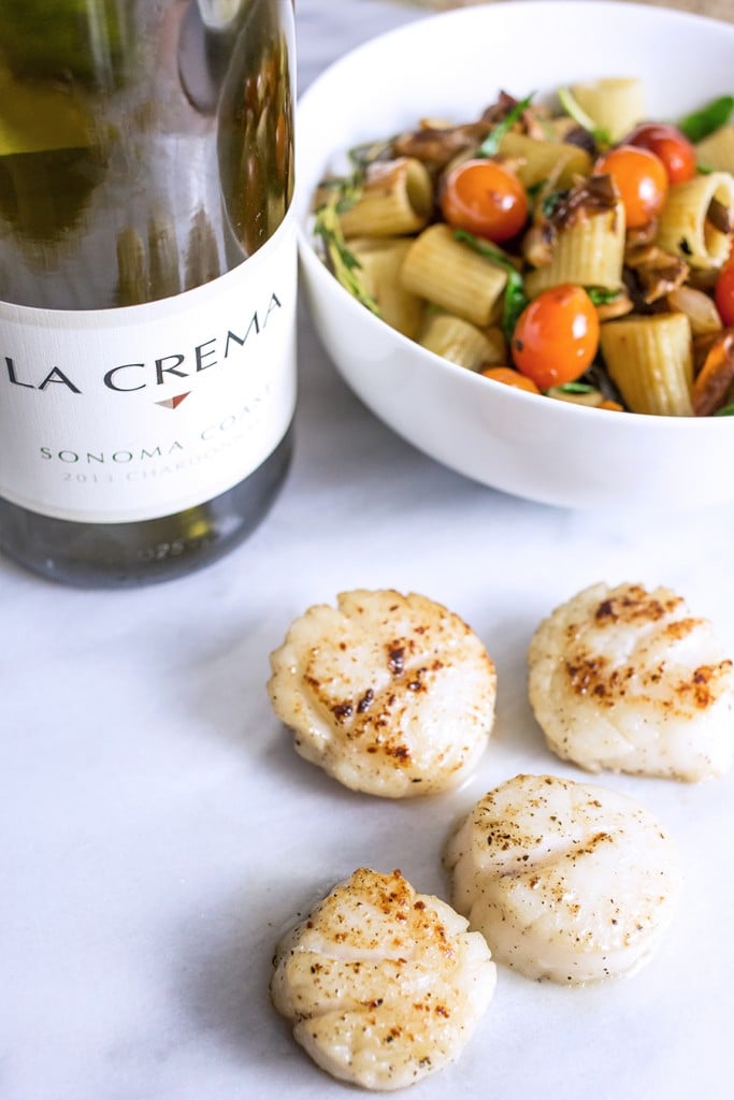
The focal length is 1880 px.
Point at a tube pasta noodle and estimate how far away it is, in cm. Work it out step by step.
Location: (454, 276)
Edge pixels: (412, 245), (497, 307)
Apparent size = √((497 - 412)² + (307 - 245)²) = 105 px
Actual size ≈ 2.7 cm
Distance = focal length × actual size / apparent size = 1880 × 2.7 / 105 = 48.3 cm
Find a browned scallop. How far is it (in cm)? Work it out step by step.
Location: (564, 879)
Edge pixels: (457, 833), (668, 923)
Apparent size = √((668 - 457)² + (923 - 833)²) = 229 px
Actual size ≈ 4.9 cm
Distance = focal length × actual size / apparent size = 1880 × 4.9 / 229 = 40.2 cm
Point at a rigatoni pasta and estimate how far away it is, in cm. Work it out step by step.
Location: (585, 255)
Edge pixels: (528, 292), (624, 227)
Apparent size = √((624 - 528)² + (292 - 227)²) = 116 px
Actual size ≈ 2.9 cm
Distance = focal length × actual size / apparent size = 1880 × 2.9 / 116 = 47.0 cm
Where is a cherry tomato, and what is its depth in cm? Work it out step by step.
Location: (556, 335)
Edge pixels: (536, 385), (577, 286)
Apparent size = √((577 - 536)² + (385 - 286)²) = 107 px
Actual size ≈ 2.6 cm
Distance = focal length × actual size / apparent size = 1880 × 2.6 / 107 = 45.7 cm
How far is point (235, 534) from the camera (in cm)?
47.5
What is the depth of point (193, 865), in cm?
42.4
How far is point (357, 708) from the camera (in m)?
0.422
